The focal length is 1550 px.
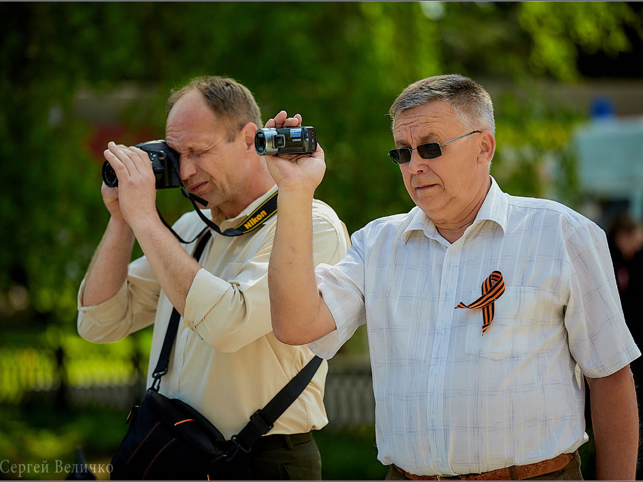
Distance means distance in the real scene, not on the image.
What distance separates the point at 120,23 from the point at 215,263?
22.5 ft

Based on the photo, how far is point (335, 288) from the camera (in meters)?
4.52

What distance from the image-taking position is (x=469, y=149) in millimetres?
4441

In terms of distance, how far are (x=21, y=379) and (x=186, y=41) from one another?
7.75 metres

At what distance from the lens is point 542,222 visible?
14.1 ft

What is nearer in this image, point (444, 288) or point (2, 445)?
point (444, 288)

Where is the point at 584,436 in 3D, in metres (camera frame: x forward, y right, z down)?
(4.23, 0.72, 0.53)

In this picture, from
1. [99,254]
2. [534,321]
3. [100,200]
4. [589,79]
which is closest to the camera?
[534,321]

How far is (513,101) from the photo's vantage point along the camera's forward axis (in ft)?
43.3

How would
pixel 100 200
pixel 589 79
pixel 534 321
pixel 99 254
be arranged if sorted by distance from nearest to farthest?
pixel 534 321 → pixel 99 254 → pixel 100 200 → pixel 589 79

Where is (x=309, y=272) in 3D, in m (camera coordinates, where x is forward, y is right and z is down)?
(4.25, -0.03, 0.09)

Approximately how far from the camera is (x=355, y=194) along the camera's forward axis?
12.6m

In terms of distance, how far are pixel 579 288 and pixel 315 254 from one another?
4.28 ft

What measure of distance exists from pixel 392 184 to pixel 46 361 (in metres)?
8.37

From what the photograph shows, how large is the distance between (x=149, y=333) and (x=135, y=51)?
4.43 metres

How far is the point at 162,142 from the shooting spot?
5764 mm

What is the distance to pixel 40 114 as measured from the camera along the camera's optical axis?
1230 centimetres

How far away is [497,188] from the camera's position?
15.0 feet

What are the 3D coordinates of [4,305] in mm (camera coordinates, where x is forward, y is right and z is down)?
(15282, -3112, 633)

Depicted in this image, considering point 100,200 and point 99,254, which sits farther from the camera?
point 100,200

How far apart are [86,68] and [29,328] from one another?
1086 centimetres

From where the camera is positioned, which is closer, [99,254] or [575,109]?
[99,254]

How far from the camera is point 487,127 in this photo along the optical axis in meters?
4.54
